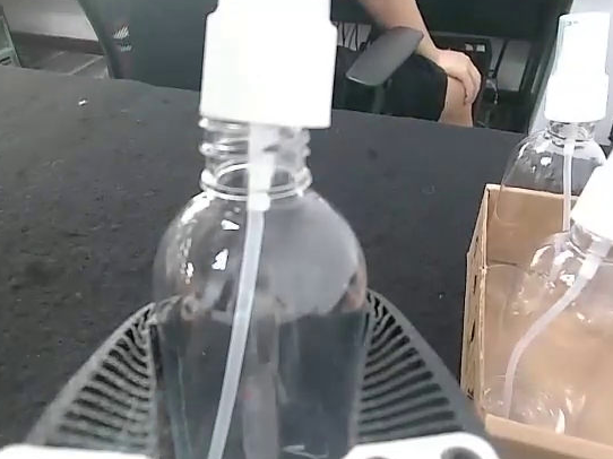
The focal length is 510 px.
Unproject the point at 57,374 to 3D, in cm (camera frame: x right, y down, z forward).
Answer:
(-11.7, 6.8, 23.9)

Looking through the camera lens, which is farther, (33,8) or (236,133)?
(33,8)

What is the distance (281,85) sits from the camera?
87mm

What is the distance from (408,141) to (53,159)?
0.843ft

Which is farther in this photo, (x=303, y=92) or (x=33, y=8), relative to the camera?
(x=33, y=8)

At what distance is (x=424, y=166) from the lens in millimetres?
348

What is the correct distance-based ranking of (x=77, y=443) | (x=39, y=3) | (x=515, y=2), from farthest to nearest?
(x=39, y=3) > (x=515, y=2) > (x=77, y=443)

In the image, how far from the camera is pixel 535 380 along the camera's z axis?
236 mm

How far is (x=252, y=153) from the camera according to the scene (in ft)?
0.30

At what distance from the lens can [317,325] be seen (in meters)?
0.10

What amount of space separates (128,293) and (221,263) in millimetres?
197

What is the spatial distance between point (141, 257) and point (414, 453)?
0.24 m

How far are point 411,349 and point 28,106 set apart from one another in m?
0.43

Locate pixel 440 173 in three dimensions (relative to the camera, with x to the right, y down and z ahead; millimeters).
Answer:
(88, -37, 342)

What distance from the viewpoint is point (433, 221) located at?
0.31 meters

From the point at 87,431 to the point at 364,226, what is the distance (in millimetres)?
237

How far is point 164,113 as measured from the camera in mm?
408

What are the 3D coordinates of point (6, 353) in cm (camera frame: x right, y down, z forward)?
(-14.7, 6.1, 24.9)

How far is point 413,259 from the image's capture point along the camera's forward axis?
0.29 m

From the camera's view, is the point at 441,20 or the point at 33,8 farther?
the point at 33,8

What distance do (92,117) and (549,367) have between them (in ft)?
1.19

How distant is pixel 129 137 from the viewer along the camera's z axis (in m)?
0.38

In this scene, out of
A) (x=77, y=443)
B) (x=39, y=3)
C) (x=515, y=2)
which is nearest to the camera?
(x=77, y=443)
